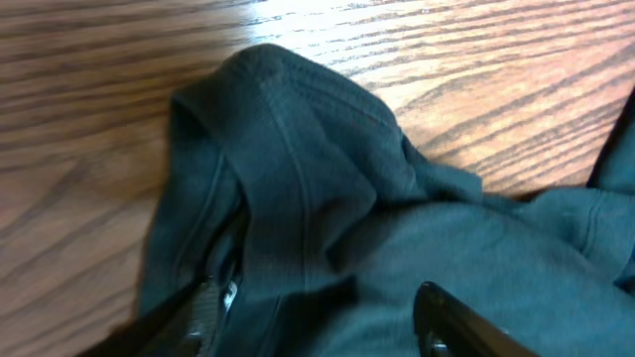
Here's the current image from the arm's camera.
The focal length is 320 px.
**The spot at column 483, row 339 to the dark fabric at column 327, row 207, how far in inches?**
about 2.6 inches

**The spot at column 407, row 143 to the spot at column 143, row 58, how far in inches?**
about 3.7 inches

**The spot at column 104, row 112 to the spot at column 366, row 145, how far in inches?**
about 3.2 inches

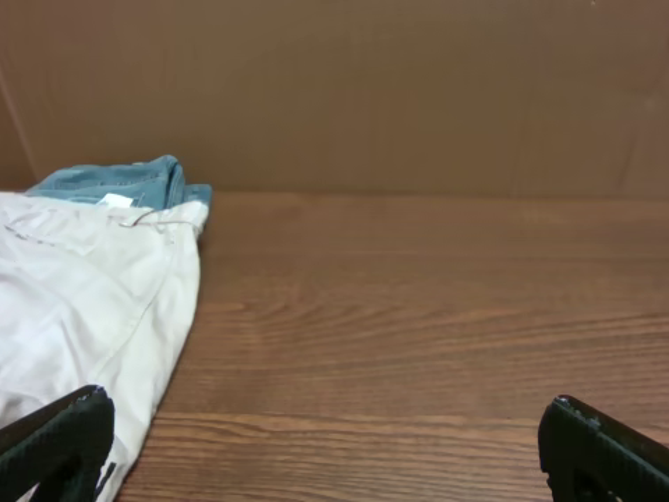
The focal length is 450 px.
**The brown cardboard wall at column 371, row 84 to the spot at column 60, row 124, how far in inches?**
about 16.8 inches

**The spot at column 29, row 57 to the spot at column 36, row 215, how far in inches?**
about 10.3 inches

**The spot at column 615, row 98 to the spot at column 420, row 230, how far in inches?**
about 11.6 inches

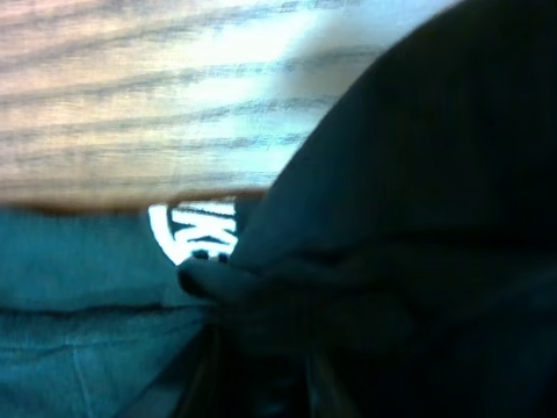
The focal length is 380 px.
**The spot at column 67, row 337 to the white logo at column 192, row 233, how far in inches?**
about 2.1 inches

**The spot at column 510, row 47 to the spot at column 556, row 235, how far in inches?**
about 1.6 inches

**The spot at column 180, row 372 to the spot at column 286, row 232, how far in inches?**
about 1.6 inches

